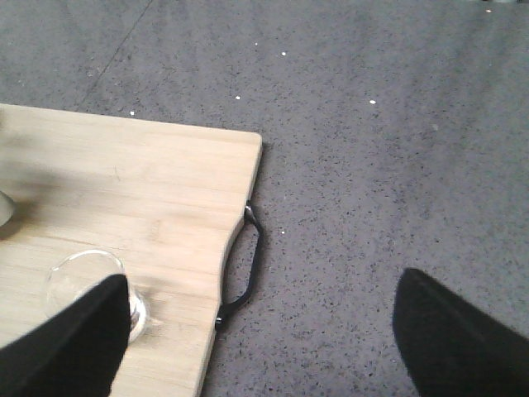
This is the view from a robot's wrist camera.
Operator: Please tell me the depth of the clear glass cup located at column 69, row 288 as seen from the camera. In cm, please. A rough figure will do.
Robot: I'd say 31 cm.
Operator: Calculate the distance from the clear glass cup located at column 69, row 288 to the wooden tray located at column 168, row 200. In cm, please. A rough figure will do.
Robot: roughly 10 cm
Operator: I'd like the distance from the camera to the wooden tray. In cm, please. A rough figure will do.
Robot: Looks like 36 cm.
